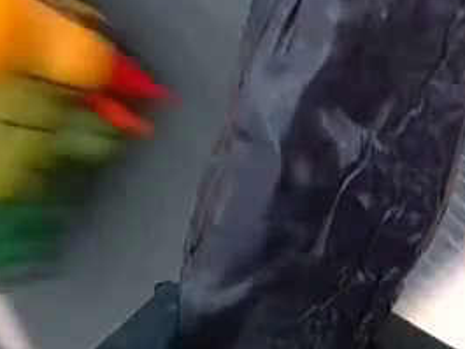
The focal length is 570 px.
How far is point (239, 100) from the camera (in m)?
0.073
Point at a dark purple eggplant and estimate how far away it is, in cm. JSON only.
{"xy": [372, 20], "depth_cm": 6.2}
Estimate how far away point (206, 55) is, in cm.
32.7
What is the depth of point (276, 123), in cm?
6.7
